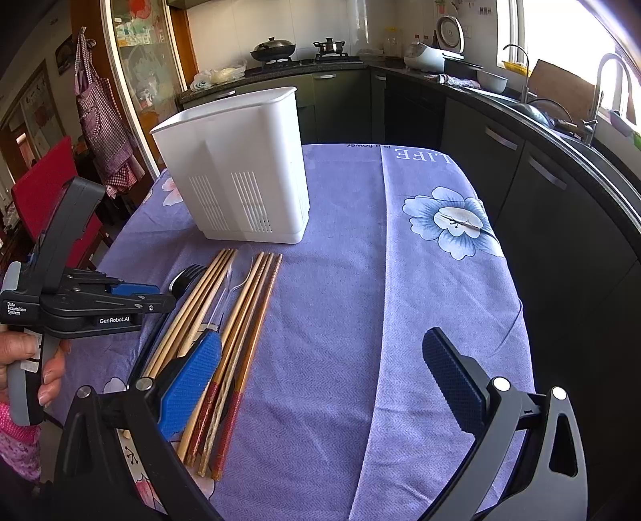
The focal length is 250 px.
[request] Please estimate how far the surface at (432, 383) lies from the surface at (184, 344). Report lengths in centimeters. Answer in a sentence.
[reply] The Euclidean distance from the surface at (432, 383) to the surface at (184, 344) measures 21.9 centimeters.
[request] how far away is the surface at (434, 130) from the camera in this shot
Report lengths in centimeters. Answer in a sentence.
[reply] The range from the camera to the surface at (434, 130) is 81.3 centimeters.
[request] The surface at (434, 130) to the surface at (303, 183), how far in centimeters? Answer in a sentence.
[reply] The distance from the surface at (434, 130) to the surface at (303, 183) is 87.4 centimeters.
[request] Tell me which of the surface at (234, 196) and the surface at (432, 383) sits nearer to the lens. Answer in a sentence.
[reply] Between the surface at (432, 383) and the surface at (234, 196), the nearer to the camera turns out to be the surface at (432, 383).
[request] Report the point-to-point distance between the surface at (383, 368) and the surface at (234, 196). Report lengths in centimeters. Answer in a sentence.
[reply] A string stretched from the surface at (383, 368) to the surface at (234, 196) would measure 20.5 centimeters.
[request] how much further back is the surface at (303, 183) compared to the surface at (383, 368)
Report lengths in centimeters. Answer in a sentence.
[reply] With the surface at (383, 368) set to zero depth, the surface at (303, 183) sits at 7.4 centimeters.
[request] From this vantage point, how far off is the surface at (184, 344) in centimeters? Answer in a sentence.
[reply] Measured from the camera, the surface at (184, 344) is 20.0 centimeters away.
